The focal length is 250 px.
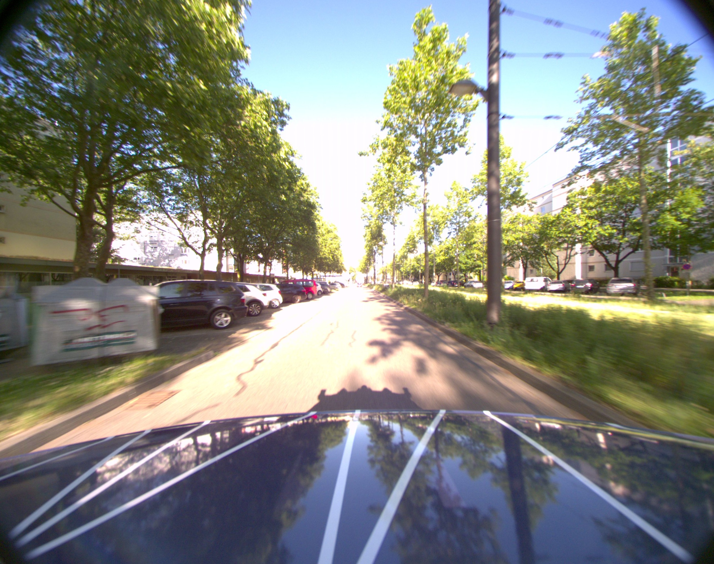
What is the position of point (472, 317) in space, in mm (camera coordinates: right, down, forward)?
(3521, 1004, 7722)

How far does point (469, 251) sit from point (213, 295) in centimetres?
5590

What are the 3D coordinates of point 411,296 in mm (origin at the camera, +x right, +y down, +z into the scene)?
(3414, 723, 16152)

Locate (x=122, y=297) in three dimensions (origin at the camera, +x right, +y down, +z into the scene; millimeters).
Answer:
(-4283, 235, 4563)

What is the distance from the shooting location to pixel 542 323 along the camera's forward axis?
215 inches

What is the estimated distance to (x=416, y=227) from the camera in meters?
52.0

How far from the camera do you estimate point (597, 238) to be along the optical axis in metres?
27.4

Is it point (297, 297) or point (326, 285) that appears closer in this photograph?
point (297, 297)

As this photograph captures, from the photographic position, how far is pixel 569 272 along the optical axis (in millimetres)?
47512

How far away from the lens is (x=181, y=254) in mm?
60726

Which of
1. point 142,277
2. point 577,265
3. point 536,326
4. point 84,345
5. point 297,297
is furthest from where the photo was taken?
point 577,265

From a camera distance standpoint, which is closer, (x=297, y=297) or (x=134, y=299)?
(x=134, y=299)

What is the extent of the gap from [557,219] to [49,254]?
55.4 metres

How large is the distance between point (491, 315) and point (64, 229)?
40.0 m

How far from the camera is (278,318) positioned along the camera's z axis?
38.2ft

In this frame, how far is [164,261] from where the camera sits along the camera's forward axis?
60.6 m

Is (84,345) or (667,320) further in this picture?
(667,320)

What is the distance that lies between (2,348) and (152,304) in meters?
2.80

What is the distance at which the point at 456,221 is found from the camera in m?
38.5

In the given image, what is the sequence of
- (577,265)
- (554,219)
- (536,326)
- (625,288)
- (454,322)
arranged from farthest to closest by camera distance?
(577,265) > (554,219) > (625,288) > (454,322) > (536,326)

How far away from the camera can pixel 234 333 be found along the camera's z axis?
8282 mm

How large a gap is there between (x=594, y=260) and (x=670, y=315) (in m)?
46.6

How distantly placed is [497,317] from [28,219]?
38.8m
